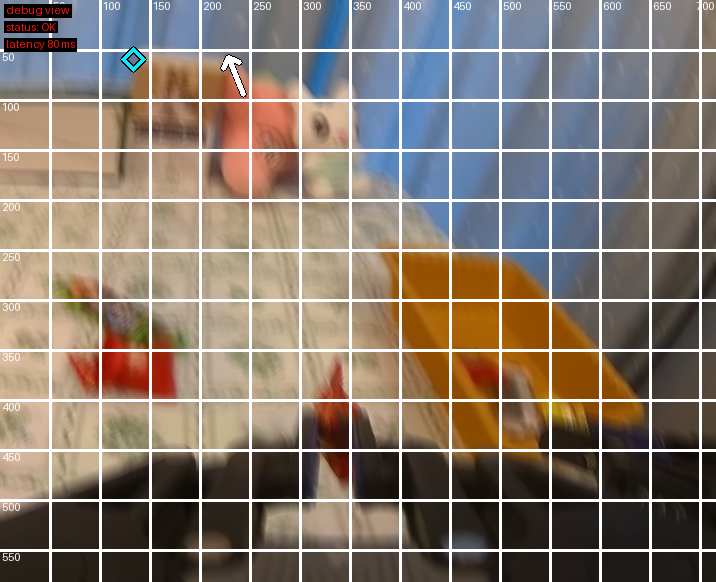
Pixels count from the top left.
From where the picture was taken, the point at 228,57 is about 76.3 centimetres away.
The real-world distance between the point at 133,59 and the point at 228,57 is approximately 23.2 centimetres.
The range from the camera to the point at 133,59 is 77.0 centimetres.
